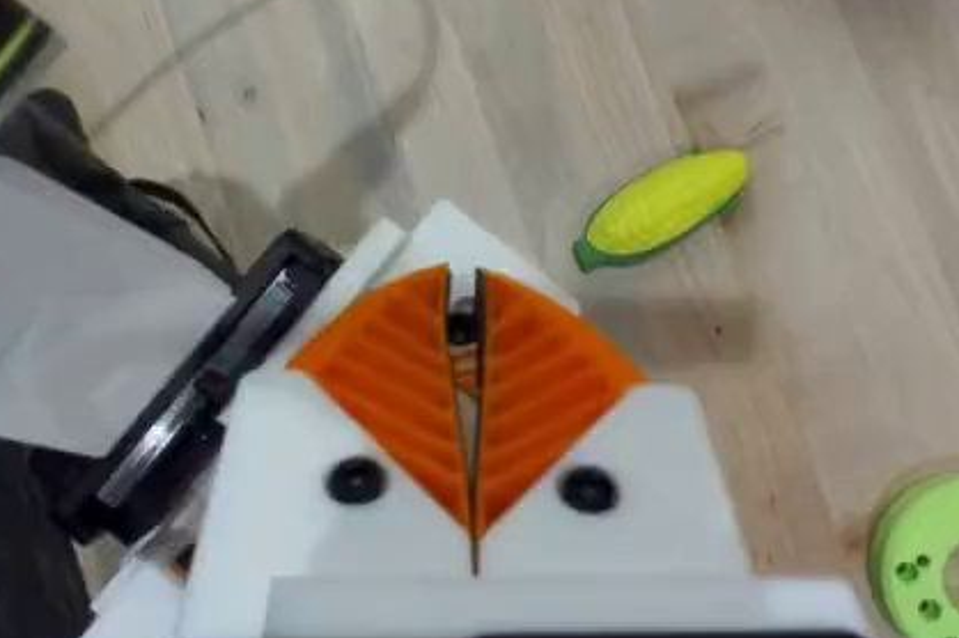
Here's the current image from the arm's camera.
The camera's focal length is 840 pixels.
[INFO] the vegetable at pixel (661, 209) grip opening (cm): 4
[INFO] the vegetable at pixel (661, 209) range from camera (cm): 39
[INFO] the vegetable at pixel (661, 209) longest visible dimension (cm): 9
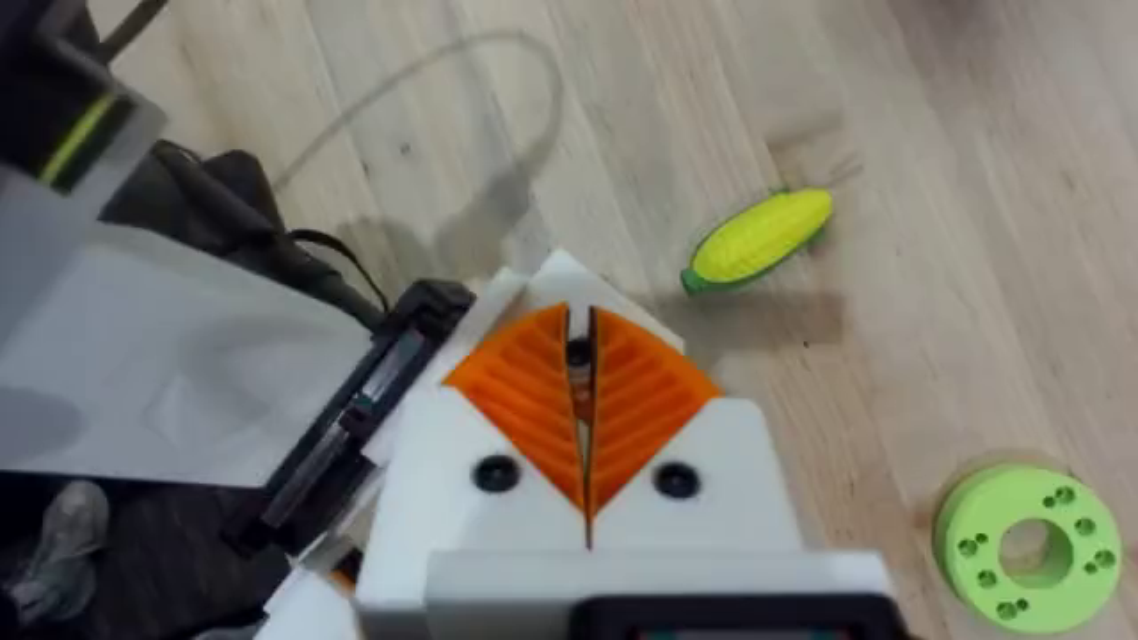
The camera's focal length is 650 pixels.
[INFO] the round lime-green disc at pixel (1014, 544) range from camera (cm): 37
